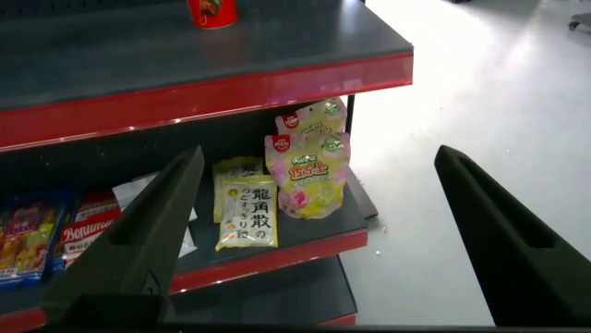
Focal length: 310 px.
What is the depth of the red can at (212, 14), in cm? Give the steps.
Physical size ≈ 6.3 cm
Edge pixels: (191, 14), (236, 14)
Apparent size = 236 - 191 = 45 px
Depth = focal length × physical size / apparent size = 310 × 6.3 / 45 = 43.4 cm
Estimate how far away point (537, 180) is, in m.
1.532
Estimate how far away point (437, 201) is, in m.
1.448
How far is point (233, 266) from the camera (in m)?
0.646
